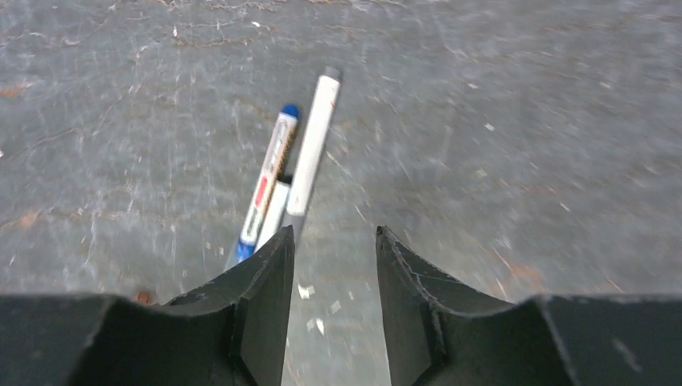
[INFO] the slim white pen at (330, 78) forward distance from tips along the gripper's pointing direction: 11 cm
